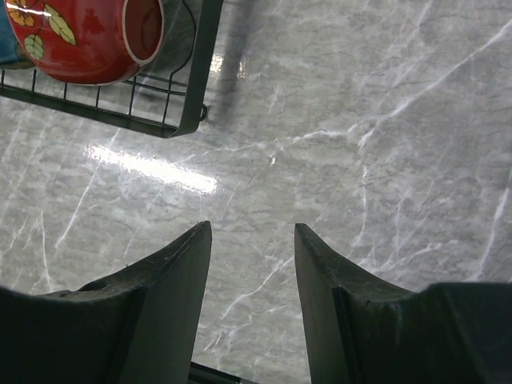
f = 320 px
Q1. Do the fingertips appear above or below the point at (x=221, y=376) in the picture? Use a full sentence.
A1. The fingertips appear above the point at (x=221, y=376) in the picture.

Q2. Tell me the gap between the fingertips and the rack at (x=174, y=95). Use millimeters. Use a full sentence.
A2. The distance from the fingertips to the rack is 222 millimeters.

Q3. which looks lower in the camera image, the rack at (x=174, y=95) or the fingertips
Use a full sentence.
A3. In the camera image, the fingertips appear lower than the rack at (x=174, y=95).

